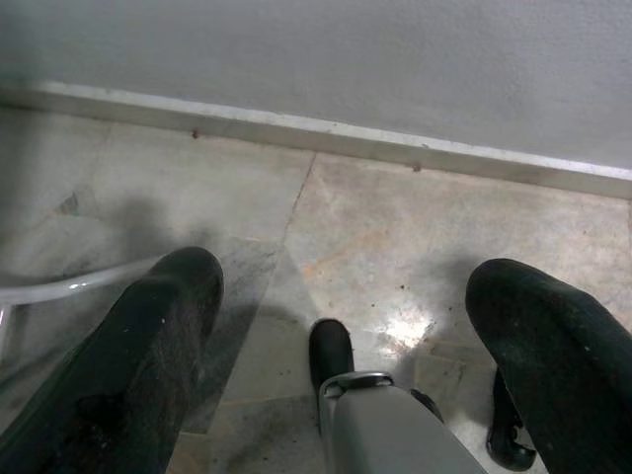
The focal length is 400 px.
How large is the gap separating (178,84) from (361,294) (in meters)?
0.433

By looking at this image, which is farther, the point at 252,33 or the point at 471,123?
the point at 471,123

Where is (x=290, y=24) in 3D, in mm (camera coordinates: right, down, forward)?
(-33, -221, 408)

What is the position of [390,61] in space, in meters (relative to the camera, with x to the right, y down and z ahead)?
(0.075, -0.199, 0.445)

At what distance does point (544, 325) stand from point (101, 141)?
79.6 centimetres

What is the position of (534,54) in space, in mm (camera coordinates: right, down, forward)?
(212, -185, 399)

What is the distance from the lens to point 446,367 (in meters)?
0.661

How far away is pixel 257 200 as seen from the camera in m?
0.694

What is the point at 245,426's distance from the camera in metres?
0.638

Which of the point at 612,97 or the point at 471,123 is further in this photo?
the point at 471,123

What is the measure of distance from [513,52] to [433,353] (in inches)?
18.12

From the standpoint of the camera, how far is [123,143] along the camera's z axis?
70.8 centimetres

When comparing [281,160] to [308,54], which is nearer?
[308,54]

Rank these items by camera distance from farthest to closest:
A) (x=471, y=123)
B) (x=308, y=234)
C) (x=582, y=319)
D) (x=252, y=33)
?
(x=308, y=234) > (x=471, y=123) > (x=252, y=33) > (x=582, y=319)

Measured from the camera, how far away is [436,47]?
41.1 centimetres

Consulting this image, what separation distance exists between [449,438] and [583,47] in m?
0.383

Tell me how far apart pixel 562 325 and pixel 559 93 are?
483mm

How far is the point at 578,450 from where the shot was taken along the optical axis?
0.223 ft

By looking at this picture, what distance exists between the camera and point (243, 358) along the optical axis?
0.653 metres

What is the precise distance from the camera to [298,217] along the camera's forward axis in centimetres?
69.2

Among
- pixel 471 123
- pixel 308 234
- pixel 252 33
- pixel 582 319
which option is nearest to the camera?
pixel 582 319

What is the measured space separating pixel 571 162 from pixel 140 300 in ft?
2.334

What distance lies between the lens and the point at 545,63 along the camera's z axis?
0.410m
